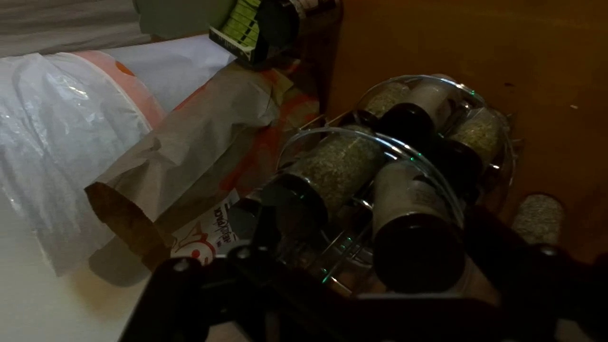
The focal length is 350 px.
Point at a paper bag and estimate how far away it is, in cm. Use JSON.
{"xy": [205, 157], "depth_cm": 31.3}
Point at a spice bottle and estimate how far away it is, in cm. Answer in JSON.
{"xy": [419, 251], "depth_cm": 16.8}
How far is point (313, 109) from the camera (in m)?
0.435
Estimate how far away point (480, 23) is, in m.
0.311
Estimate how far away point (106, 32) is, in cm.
89.6
